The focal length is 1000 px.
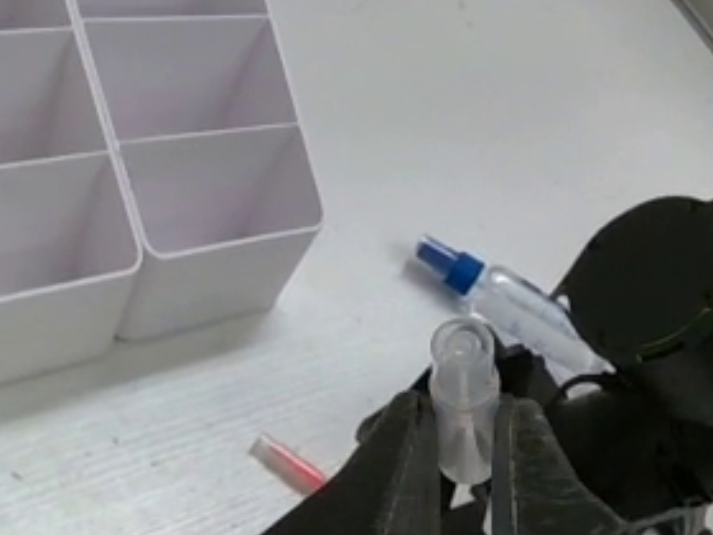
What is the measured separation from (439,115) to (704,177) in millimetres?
233

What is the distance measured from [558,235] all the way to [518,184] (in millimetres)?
46

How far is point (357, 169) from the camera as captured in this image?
2.056ft

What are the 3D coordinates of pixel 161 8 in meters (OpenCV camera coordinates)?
(-0.094, -0.128, 0.521)

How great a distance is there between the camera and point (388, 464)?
0.363 feet

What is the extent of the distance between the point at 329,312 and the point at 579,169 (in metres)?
0.252

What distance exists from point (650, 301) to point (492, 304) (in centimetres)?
28.1

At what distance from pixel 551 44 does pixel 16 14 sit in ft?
1.456

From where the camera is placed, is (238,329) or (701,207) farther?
(238,329)

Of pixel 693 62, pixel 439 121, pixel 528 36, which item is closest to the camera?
pixel 439 121

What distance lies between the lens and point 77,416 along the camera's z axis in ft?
1.535

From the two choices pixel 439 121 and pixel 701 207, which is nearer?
pixel 701 207

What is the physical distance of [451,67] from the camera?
0.724 metres

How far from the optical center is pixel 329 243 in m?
0.582

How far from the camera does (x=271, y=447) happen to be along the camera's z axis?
49.0 centimetres

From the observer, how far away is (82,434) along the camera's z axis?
463mm

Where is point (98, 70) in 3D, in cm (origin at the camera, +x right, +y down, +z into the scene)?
(-11.4, -8.9, 47.6)

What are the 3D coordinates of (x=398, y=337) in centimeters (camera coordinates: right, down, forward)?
(2.5, 3.9, 55.8)

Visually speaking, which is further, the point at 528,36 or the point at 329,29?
the point at 528,36

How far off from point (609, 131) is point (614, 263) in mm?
466

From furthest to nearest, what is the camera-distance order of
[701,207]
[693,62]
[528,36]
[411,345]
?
[693,62]
[528,36]
[411,345]
[701,207]

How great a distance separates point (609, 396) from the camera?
36.7 centimetres

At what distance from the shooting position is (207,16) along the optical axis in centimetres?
48.1
